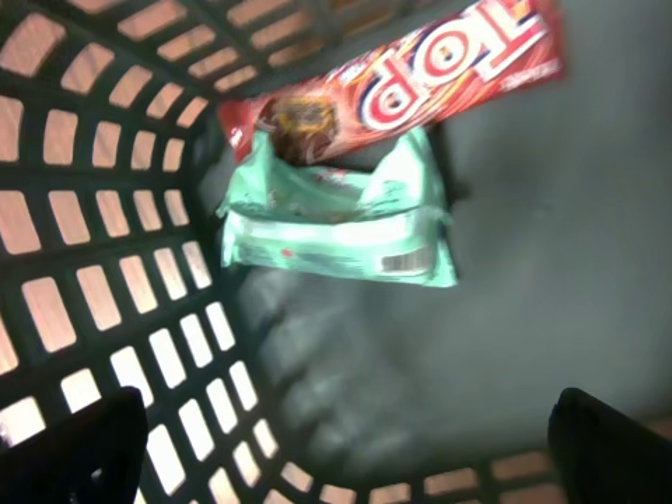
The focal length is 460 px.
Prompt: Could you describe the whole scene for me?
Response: The camera looks down into a dark plastic basket with rows of slots in its sides. A red wrapper printed with "TOP" and a crumpled pale green packet lie near each other on its floor, with the rest of the visible floor mostly empty. Two dark gripper tips show at the lower left and right edges.

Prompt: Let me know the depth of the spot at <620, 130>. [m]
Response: Roughly 0.225 metres.

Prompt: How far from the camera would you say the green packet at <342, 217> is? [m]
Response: 0.220 metres from the camera.

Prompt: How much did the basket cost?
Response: I can't tell the basket's price from this photo.

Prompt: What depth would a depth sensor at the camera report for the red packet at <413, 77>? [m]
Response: It's 0.216 metres away.

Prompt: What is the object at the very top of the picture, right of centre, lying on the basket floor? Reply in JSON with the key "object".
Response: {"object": "red snack wrapper"}

